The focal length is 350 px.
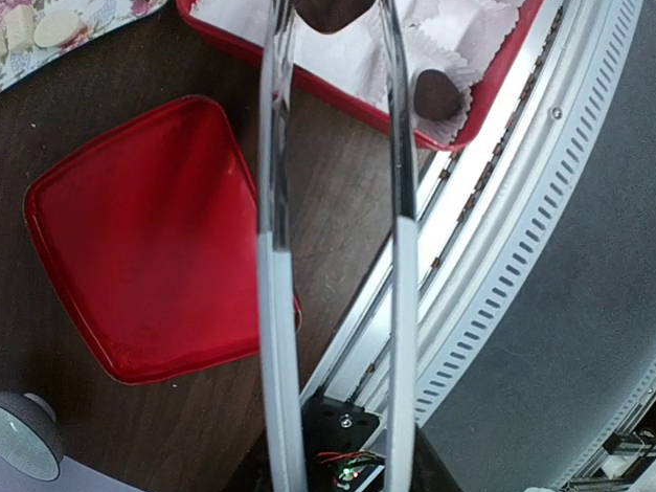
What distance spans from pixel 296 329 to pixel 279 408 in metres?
0.208

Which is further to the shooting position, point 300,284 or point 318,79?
point 300,284

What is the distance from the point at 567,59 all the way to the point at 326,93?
8.22 inches

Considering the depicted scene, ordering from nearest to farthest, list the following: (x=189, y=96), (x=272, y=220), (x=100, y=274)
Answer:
(x=272, y=220) < (x=189, y=96) < (x=100, y=274)

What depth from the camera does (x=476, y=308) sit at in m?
0.271

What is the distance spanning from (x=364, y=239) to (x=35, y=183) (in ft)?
0.852

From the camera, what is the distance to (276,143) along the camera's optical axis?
2.65 inches

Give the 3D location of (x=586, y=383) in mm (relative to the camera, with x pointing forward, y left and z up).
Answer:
(320, -308, -163)

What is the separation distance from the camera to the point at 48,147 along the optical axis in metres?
0.205

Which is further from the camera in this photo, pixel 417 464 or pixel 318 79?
pixel 318 79

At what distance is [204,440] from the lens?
0.294m

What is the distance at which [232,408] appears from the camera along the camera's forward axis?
28.4 cm

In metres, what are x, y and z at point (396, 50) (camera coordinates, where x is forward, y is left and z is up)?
(0.071, -0.015, 0.044)

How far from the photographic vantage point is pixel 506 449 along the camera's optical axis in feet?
1.100

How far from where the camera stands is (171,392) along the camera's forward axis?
27.4cm

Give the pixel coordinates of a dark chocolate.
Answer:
(331,8)

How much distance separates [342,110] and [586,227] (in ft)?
0.777

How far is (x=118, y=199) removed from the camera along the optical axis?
22.3 cm
